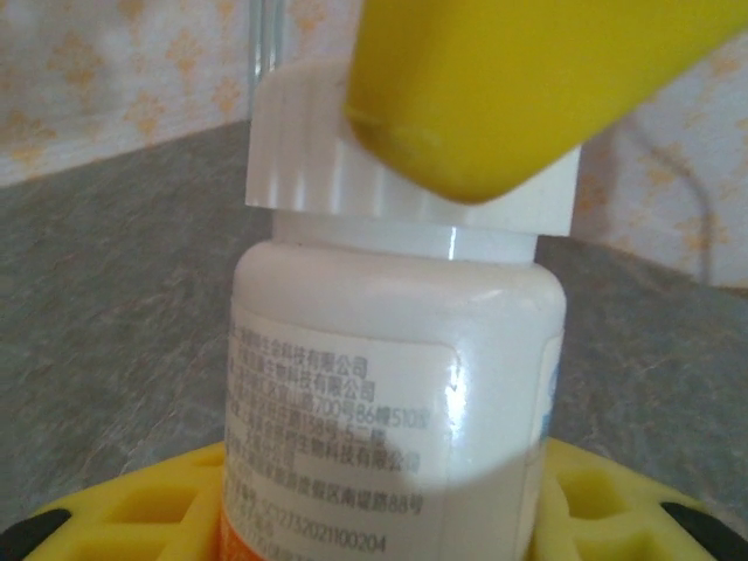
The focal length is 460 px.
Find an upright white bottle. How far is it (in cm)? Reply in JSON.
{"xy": [396, 396], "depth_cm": 4.8}
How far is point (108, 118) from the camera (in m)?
0.503
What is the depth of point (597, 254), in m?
0.530
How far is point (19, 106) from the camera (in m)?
0.420
